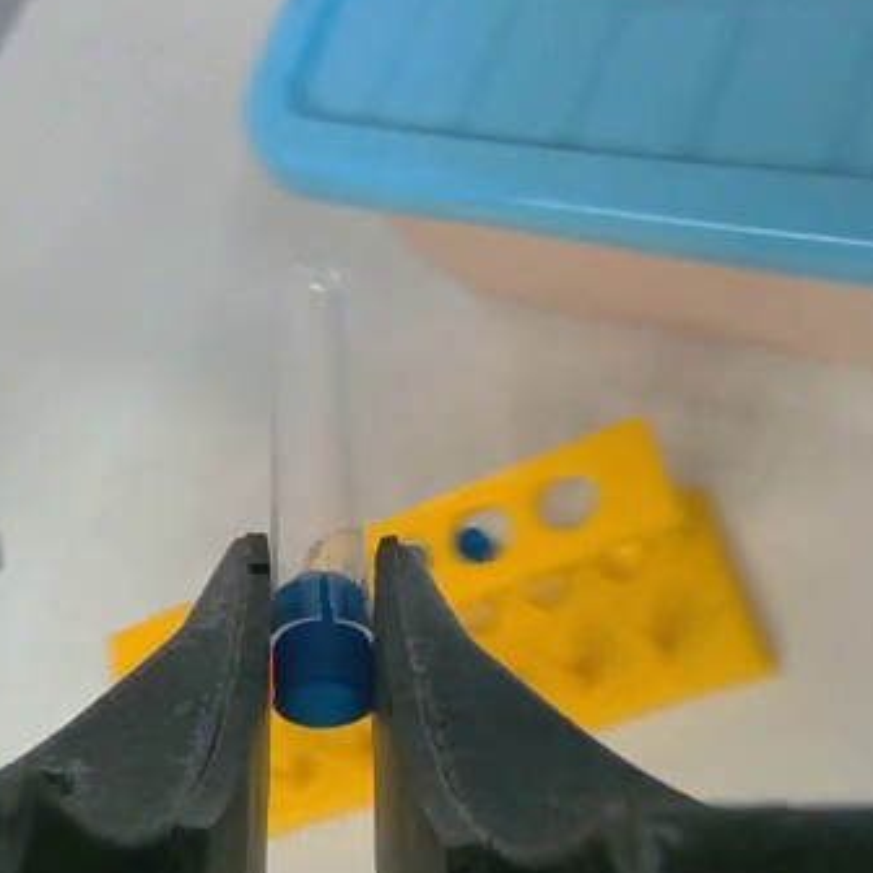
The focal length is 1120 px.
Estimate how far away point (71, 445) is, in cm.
63.3
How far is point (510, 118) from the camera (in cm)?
37.8
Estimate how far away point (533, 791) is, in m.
0.072
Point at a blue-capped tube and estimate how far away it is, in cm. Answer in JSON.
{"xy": [326, 640], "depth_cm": 12.2}
